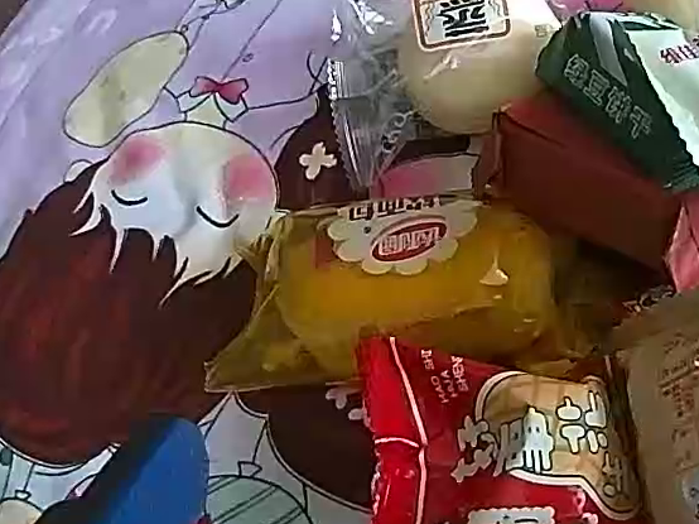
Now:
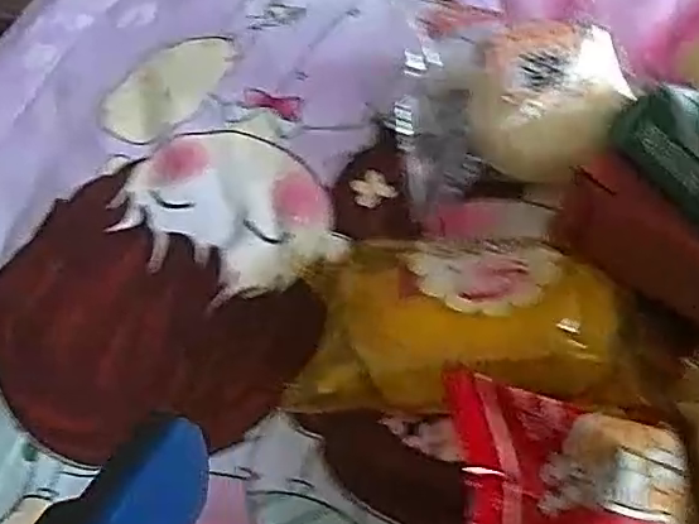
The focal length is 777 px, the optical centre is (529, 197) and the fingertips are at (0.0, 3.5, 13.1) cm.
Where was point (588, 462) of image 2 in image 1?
[498, 425]
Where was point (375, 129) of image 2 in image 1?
[317, 100]
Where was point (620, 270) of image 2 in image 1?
[546, 215]
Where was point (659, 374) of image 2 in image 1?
[597, 322]
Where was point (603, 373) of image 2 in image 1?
[531, 326]
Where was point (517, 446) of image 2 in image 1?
[429, 411]
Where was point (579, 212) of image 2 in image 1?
[499, 157]
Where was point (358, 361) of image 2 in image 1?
[293, 336]
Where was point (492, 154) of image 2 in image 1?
[421, 108]
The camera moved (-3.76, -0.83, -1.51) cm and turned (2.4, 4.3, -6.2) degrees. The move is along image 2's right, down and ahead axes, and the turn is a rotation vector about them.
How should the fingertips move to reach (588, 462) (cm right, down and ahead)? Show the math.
In image 1: (498, 425)
Lens distortion: small
Corrected for the turn = (498, 425) rotated by (-2.4, -4.3, 6.2) degrees = (412, 455)
Disparity in x = 412 - 588 = -176 px
Pixels from centre = 412 - 529 = -117 px
Depth = (focal length * move right - pixels from centre * move ahead) / disparity = (777 * (-3.76) - (-117) * (-1.51)) / (-176) = (-2921.52 - 176.67) / (-176) = -3098.19 / (-176) = 17.6 cm
Right of the camera ~ 1.4 cm
Down from the camera ~ 6.3 cm
Offset = (right, down, depth) - fingertips = (1.4, 6.3, 17.6) - (0.0, 3.5, 13.1) = (1.4, 2.8, 4.5) cm
Is that point where the fingertips would close? no
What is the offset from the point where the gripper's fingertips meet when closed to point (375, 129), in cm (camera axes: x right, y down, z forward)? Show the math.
In image 1: (317, 100)
Lens distortion: small
Corrected for the turn = (317, 100) rotated by (-2.4, -4.3, 6.2) degrees = (265, 105)
Disparity in x = 265 - 375 = -110 px
Pixels from centre = 265 - 529 = -264 px
Depth = (focal length * move right - pixels from centre * move ahead) / disparity = (777 * (-3.76) - (-264) * (-1.51)) / (-110) = (-2921.52 - 398.64) / (-110) = -3320.16 / (-110) = 30.2 cm
Right of the camera = (x - centre x) * depth / focal length = (375 - 529) * 30.2 / 777 = -6.0 cm
Down from the camera = (y - centre y) * depth / focal length = (129 - 197) * 30.2 / 777 = -2.6 cm
Offset = (right, down, depth) - fingertips = (-6.0, -2.6, 30.2) - (0.0, 3.5, 13.1) = (-6.0, -6.1, 17.1) cm
Is that point where the fingertips would close? no
